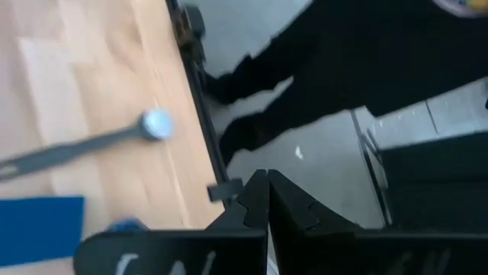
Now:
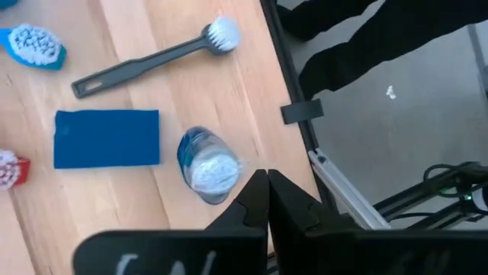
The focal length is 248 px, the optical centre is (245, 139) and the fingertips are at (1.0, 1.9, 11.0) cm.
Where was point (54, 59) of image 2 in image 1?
out of view
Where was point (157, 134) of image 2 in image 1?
[80, 222]
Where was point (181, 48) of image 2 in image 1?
[114, 135]
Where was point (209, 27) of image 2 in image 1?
[145, 117]
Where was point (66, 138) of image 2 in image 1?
out of view
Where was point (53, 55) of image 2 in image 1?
out of view
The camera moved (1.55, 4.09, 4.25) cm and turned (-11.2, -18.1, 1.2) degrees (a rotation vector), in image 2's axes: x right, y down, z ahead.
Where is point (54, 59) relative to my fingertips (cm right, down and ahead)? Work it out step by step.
Same point in image 1: out of view, so can't triangulate
Estimated depth ≈ 24.8 cm
Right of the camera ≈ -19.4 cm
Down from the camera ≈ -8.1 cm
From the fingertips = (right, down, depth) - fingertips = (-19.4, -8.1, 24.8) - (1.0, 1.9, 11.0) = (-20.4, -10.0, 13.8) cm
Would closing now pinch that exact spot? no
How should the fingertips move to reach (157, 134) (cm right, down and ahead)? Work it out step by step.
Same point in image 1: (80, 222)
Lens distortion: small
With the camera's turn undone = (80, 222) rotated by (11.2, 18.1, -1.2) degrees = (181, 165)
Shift in y = 165 - 134 = 31 px
Pixels from centre = 165 - 139 = 26 px
Depth = (focal length · move down - pixels from centre · move ahead) / shift = (248 · 4.09 - 26 · 4.25) / 31 = (1014.32 - 110.5) / 31 = 903.82 / 31 = 29.2 cm
Right of the camera = (x - centre x) · depth / focal length = (157 - 245) · 29.2 / 248 = -10.4 cm
Down from the camera = (y - centre y) · depth / focal length = (134 - 139) · 29.2 / 248 = -0.6 cm
From the fingertips = (right, down, depth) - fingertips = (-10.4, -0.6, 29.2) - (1.0, 1.9, 11.0) = (-11.4, -2.5, 18.2) cm
Would closing now pinch that exact spot? no
